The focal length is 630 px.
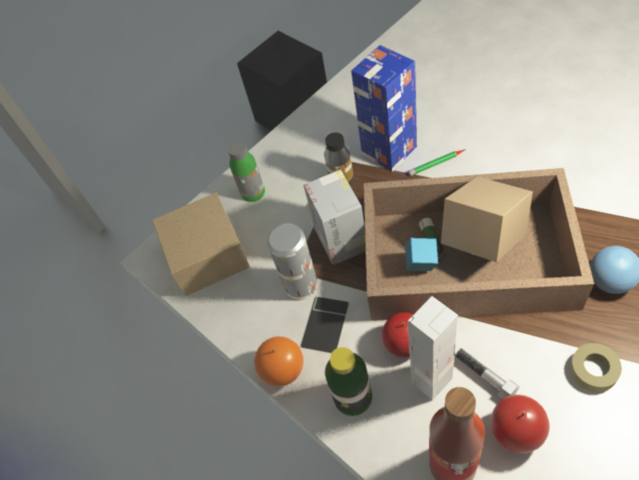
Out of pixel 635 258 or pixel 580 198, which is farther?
pixel 580 198

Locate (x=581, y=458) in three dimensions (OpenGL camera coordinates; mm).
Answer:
(327, -272, -791)

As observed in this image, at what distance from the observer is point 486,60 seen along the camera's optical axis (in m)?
1.21

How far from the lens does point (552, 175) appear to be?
94.5 centimetres

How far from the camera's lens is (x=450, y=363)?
816mm

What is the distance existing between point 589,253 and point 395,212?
0.977 ft

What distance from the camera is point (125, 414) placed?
1.88 metres

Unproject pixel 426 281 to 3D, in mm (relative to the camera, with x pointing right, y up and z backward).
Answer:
(161, -62, -957)

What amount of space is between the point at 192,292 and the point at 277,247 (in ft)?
0.69

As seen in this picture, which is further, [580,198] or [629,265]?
[580,198]

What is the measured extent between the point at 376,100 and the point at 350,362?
0.42 meters

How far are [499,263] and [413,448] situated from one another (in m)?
0.31

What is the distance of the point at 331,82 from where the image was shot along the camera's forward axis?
123.3 cm

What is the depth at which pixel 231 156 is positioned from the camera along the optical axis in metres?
1.01

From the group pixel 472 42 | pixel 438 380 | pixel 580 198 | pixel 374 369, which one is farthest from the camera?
pixel 472 42

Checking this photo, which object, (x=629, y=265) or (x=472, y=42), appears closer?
(x=629, y=265)

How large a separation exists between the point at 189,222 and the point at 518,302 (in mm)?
509

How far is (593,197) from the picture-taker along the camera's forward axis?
3.286 ft

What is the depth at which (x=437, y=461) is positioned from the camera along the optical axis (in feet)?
2.38

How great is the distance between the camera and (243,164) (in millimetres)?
1022

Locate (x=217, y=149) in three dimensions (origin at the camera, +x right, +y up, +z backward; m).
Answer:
(-0.390, 0.347, -2.427)

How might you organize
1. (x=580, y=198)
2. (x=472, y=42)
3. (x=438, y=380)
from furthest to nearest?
(x=472, y=42)
(x=580, y=198)
(x=438, y=380)

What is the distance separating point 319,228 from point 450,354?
11.62 inches
